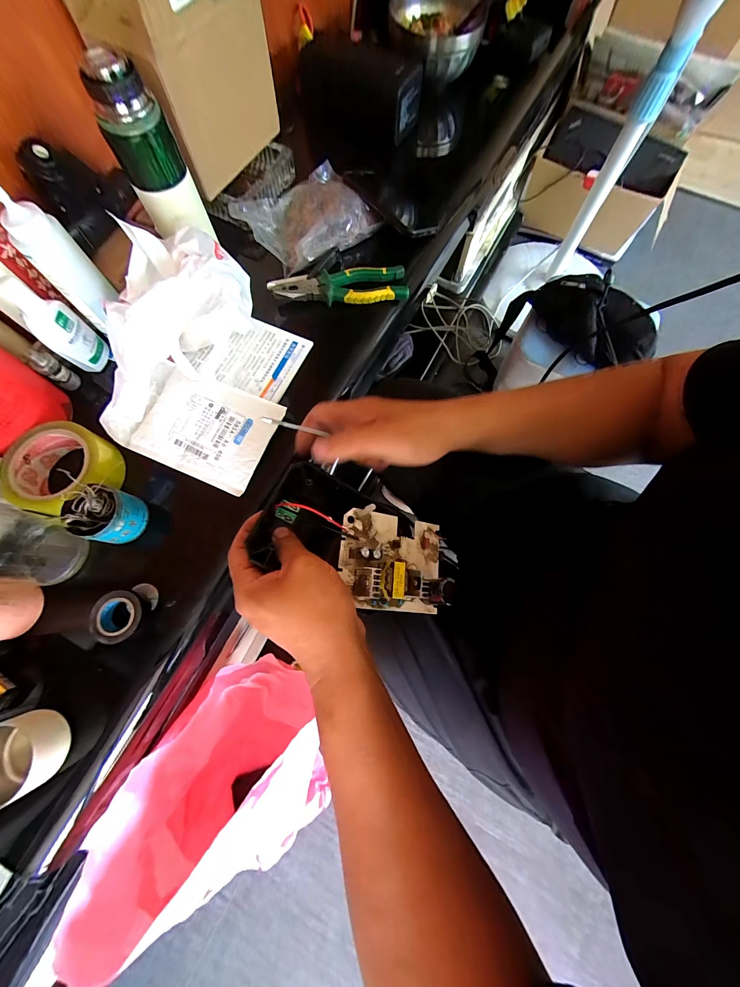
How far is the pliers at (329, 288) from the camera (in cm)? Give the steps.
Edges: (269, 291), (406, 284)
Actual size across the line of sight: about 20.3 cm
Apparent size = sqrt((406 - 269)^2 + (291 - 284)^2) = 137 px
Focal length: about 320 px
Distance from the camera = focal length * actual size / apparent size = 320 * 20.3 / 137 = 47.4 cm
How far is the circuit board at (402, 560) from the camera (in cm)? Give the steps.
Edges: (342, 579), (452, 580)
Actual size across the line of sight: about 9.5 cm
Apparent size = sqrt((452 - 342)^2 + (580 - 579)^2) = 110 px
Distance from the camera = focal length * actual size / apparent size = 320 * 9.5 / 110 = 27.6 cm
